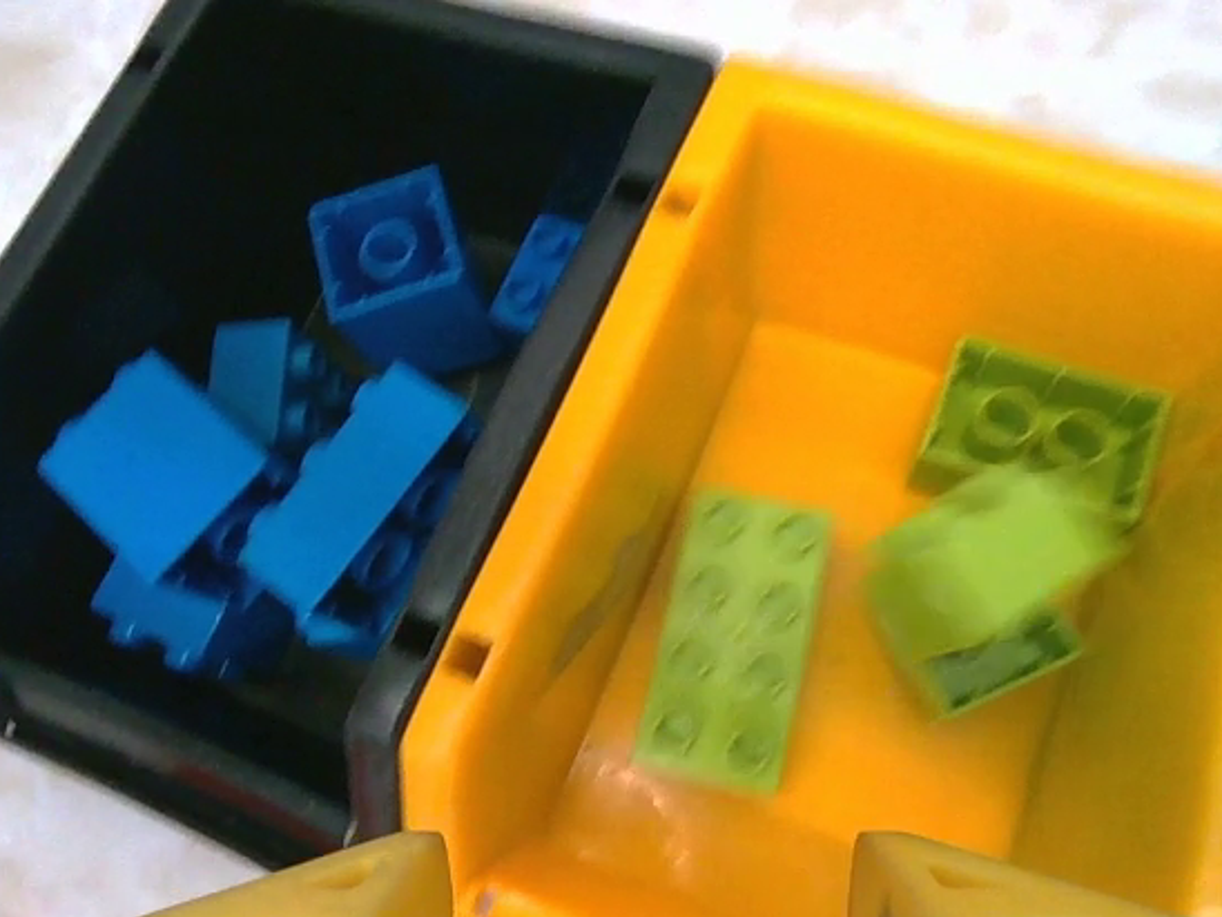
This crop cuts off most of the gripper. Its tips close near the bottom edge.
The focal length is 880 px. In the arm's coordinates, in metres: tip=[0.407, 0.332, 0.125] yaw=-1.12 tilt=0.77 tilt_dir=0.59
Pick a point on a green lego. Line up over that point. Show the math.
Green lego: at (745, 590)
Going straight down, the gripper lands at: (711, 850)
Gap right in the picture ≈ 0.010 m
Gap up in the picture ≈ 0.054 m
Picture right, in the arm's axes = (cos(yaw), sin(yaw)) = (cos(-1.12), sin(-1.12)) = (0.436, -0.900)
Picture up, in the arm's axes = (-sin(yaw), cos(yaw)) = (0.900, 0.436)
Move = gap right × picture right + gap up × picture up = 0.010 × (0.436, -0.900) + 0.054 × (0.900, 0.436) = (0.053, 0.015) m
Goal = tip + move = (0.407, 0.332) + (0.053, 0.015) = (0.460, 0.347) m
Length of the move = √(0.053² + 0.015²) = 0.055 m
Already lined up (within 0.02 m)? 0.055 ≥ 0.02, so no
